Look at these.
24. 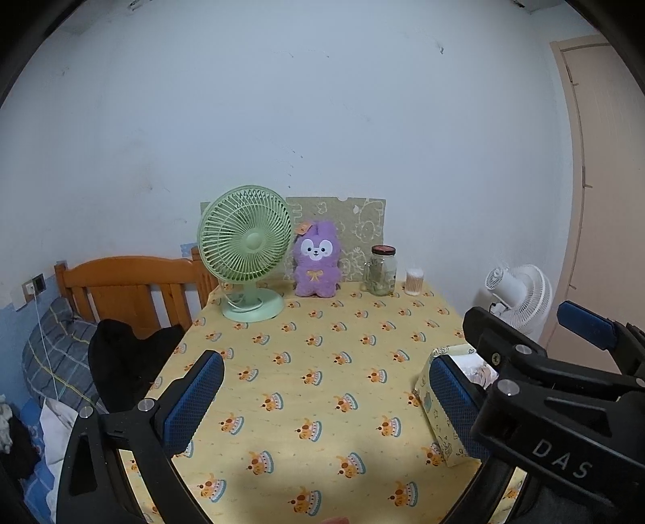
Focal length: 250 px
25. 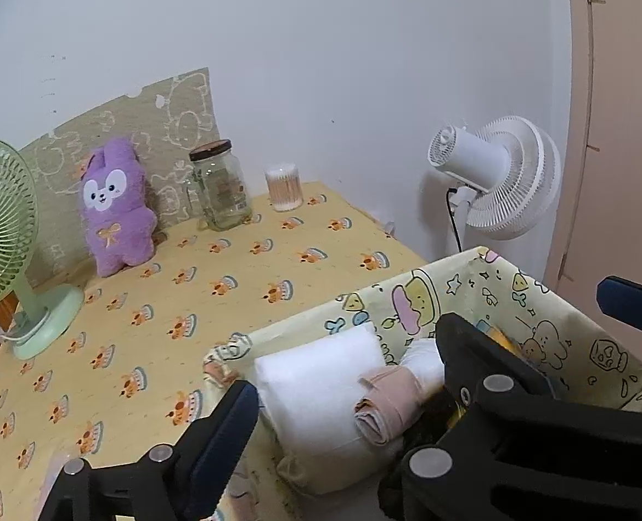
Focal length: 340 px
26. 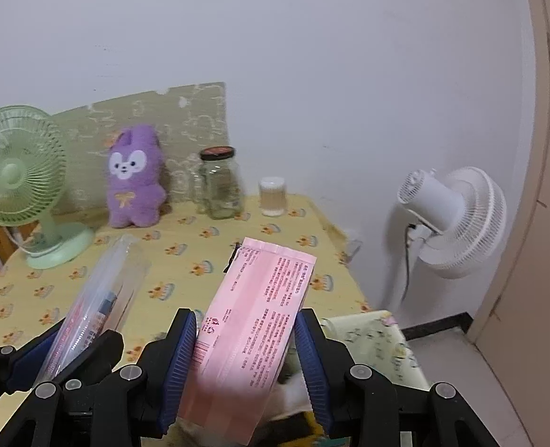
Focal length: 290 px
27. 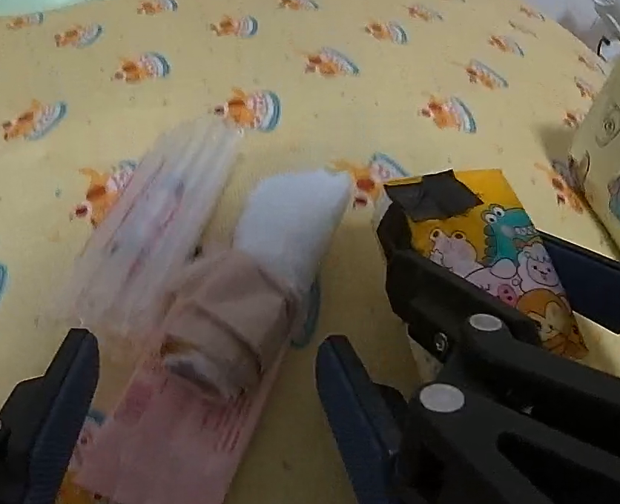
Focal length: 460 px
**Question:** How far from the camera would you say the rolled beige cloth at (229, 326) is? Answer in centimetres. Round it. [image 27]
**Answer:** About 11 centimetres from the camera.

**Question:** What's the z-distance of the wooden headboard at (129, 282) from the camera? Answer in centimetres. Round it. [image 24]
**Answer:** Depth: 73 centimetres.

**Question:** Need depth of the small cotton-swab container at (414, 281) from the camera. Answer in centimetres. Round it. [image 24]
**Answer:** It's roughly 72 centimetres from the lens.

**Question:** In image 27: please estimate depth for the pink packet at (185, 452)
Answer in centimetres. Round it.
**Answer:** 11 centimetres.

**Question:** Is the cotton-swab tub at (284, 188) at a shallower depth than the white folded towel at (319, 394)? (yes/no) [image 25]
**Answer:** No.

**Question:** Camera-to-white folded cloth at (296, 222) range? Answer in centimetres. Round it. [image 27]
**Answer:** Roughly 15 centimetres from the viewpoint.

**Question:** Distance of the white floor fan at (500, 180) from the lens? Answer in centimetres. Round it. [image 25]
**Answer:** That's 61 centimetres.

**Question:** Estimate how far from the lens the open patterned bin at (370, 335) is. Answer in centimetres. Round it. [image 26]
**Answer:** Roughly 23 centimetres.

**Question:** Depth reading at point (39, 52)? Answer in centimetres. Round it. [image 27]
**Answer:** Looks like 25 centimetres.

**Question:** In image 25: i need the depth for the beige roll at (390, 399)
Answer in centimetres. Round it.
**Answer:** 15 centimetres or so.

